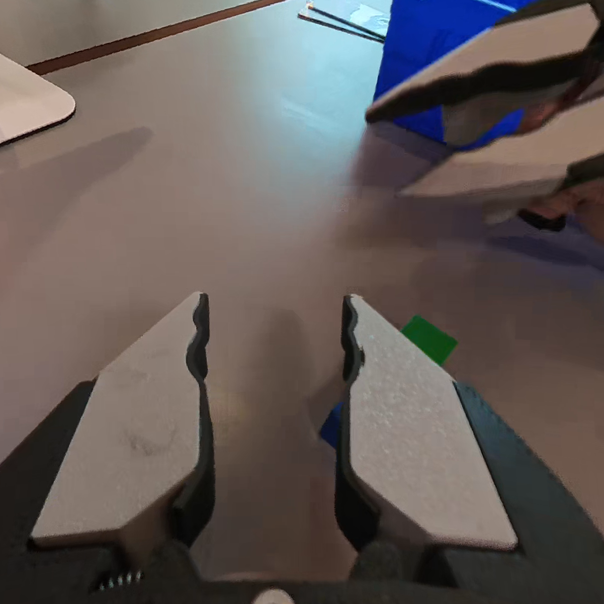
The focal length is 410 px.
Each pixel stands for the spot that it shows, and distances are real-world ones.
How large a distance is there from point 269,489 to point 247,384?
0.165 feet

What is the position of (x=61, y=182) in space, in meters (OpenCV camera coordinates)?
(-0.159, -0.077, 0.263)

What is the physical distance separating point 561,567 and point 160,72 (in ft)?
1.452

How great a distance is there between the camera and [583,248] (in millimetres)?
320

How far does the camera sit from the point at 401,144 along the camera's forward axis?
1.224 feet

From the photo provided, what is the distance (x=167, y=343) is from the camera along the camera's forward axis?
102 mm

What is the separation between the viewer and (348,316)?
0.417 ft

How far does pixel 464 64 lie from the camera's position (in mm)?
193

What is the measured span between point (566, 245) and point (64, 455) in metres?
0.349

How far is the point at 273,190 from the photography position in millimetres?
297

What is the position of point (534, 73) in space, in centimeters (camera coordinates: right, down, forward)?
(10.1, -9.9, 19.5)

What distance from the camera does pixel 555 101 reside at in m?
0.224

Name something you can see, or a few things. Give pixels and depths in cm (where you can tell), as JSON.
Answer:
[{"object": "blue plastic bin", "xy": [437, 23], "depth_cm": 32.7}, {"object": "green cube", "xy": [429, 337], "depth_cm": 20.1}, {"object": "blue cube", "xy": [330, 428]}]

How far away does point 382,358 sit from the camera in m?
0.101
